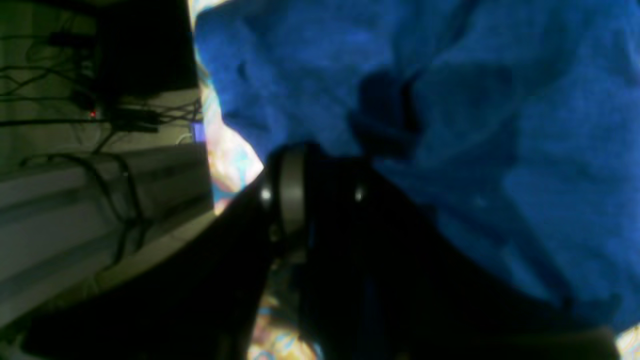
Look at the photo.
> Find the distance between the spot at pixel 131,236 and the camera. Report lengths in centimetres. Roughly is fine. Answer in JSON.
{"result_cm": 17}
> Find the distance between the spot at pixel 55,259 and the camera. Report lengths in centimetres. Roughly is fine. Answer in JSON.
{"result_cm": 13}
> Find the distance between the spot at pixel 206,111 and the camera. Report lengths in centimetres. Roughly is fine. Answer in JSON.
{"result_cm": 16}
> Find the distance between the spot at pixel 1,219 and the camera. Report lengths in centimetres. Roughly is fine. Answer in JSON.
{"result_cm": 12}
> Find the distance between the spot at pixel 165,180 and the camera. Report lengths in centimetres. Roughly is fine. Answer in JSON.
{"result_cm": 19}
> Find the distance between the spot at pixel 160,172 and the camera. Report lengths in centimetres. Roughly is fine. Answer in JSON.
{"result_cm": 19}
